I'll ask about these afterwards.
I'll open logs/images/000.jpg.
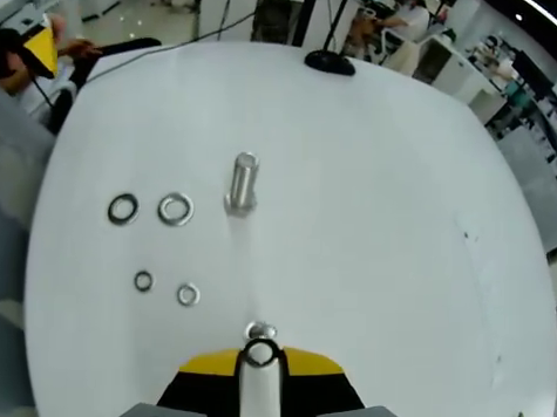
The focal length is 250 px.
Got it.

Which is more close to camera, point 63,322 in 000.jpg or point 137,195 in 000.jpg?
point 63,322 in 000.jpg
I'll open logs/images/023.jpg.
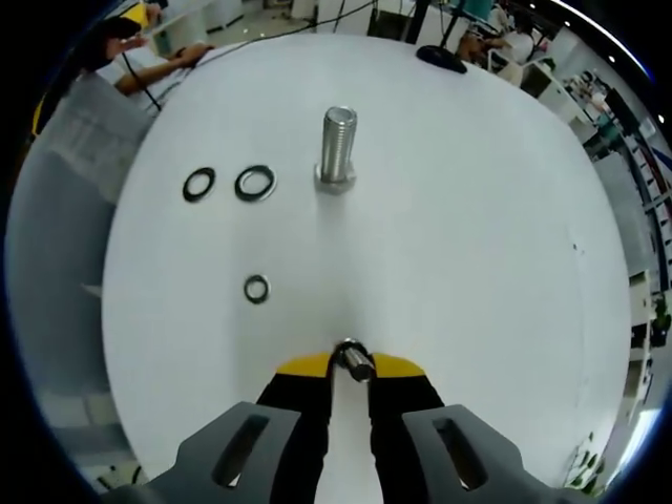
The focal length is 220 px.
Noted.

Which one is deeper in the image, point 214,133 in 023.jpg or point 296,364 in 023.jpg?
point 214,133 in 023.jpg
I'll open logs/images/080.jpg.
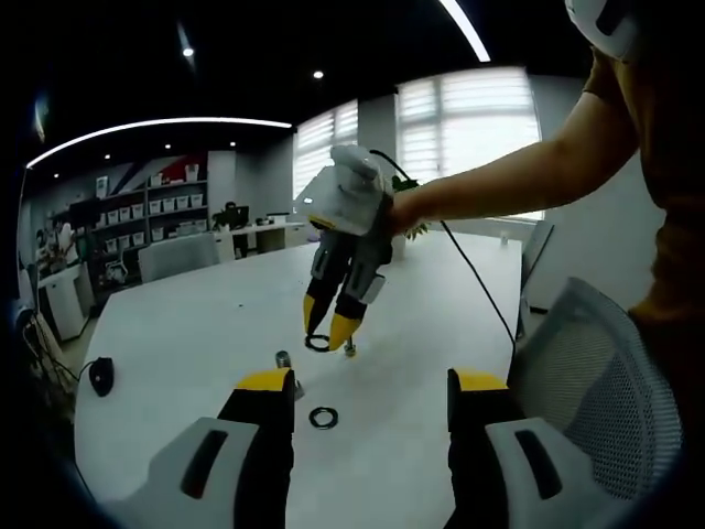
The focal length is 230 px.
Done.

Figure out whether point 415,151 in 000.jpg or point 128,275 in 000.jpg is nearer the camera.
point 128,275 in 000.jpg
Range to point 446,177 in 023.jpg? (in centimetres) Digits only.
18.3
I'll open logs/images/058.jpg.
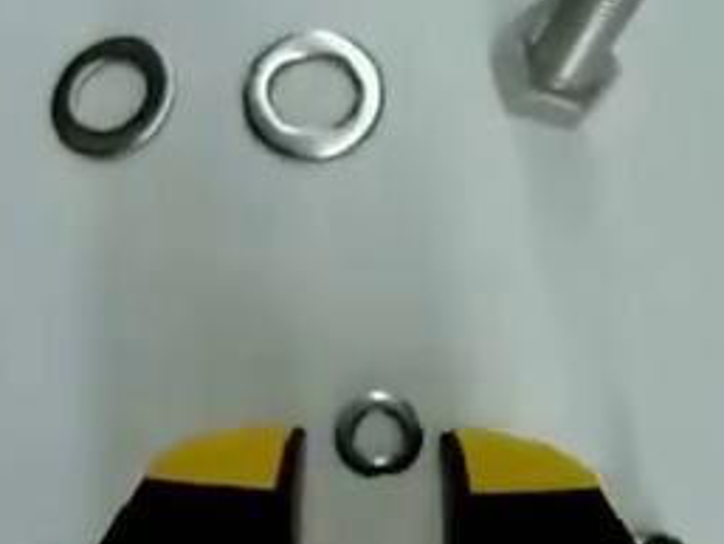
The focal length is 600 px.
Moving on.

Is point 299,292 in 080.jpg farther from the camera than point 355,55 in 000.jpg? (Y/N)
N.
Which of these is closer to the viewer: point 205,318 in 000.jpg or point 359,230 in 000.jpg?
point 205,318 in 000.jpg
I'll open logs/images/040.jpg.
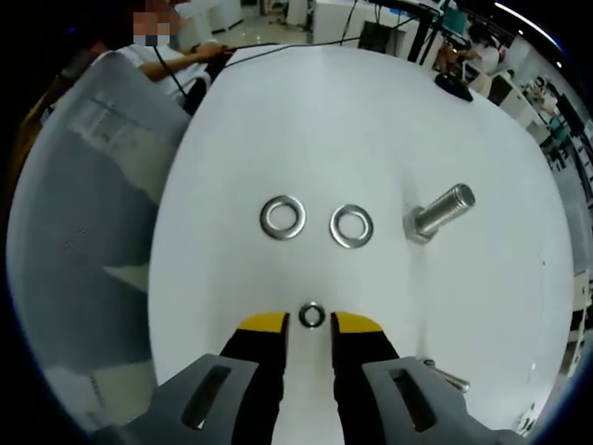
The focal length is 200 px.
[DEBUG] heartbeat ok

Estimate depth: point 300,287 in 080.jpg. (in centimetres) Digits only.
68.5
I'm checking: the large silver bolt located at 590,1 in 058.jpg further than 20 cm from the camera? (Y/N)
N.
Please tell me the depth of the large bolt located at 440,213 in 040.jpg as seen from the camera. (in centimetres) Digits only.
11.0
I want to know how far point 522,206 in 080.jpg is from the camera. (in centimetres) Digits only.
23.6
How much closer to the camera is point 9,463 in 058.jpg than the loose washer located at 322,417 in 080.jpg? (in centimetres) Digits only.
10.8
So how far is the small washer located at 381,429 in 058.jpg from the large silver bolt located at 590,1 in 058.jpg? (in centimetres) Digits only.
10.0
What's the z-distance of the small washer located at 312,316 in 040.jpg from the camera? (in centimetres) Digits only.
12.9
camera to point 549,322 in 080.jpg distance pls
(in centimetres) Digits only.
28.1
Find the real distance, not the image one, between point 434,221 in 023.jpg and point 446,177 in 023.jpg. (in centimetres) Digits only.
5.2
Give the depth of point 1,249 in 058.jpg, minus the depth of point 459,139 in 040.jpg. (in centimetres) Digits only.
-6.0
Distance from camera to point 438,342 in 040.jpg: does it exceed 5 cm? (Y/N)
Y.
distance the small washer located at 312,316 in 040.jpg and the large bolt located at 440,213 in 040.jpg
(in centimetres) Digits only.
11.5
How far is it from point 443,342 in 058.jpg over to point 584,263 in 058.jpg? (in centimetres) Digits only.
3.9
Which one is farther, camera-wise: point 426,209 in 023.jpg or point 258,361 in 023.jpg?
point 426,209 in 023.jpg
